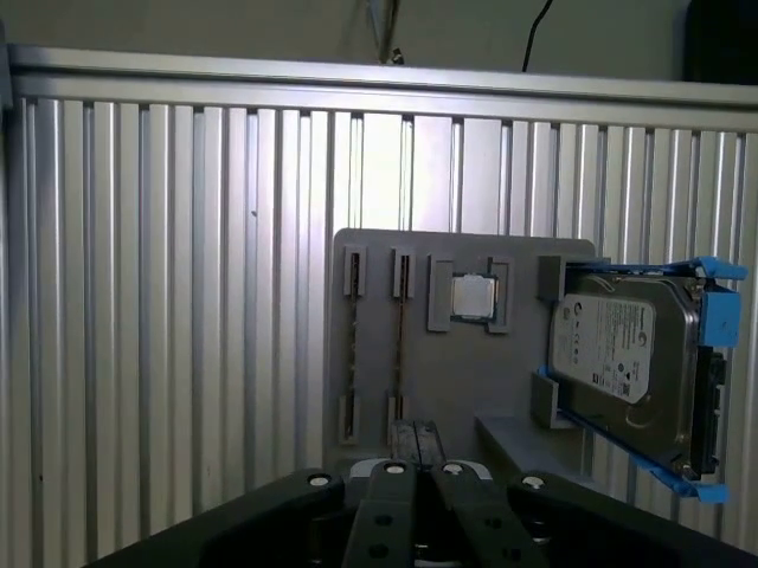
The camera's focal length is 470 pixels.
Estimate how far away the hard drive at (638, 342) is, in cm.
26.9
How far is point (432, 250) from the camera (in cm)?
35.8
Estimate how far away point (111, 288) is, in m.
0.351
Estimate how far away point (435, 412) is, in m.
0.366
